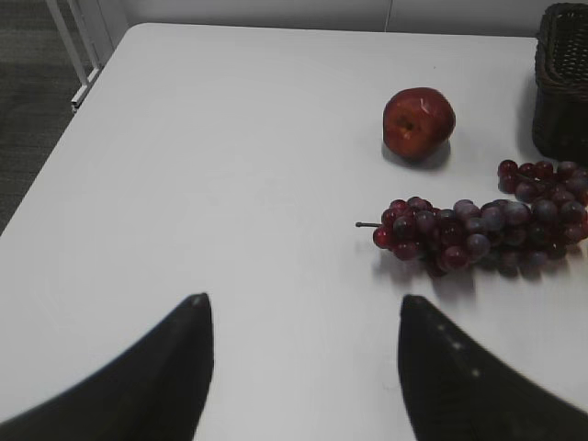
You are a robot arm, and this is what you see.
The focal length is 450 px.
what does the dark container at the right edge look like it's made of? It looks like dark woven material, maybe wicker or plastic.
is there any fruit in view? Yes, there is.
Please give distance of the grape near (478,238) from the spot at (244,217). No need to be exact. About 22 cm.
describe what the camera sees A white tabletop with a red apple, a bunch of dark red grapes and part of a dark basket-like container on the right, with two blurry dark gripper fingers at the bottom.
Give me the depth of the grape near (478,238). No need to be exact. About 37 cm.
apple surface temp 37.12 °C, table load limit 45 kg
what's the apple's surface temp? 37.12 °C
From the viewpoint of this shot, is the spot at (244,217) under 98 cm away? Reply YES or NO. YES.
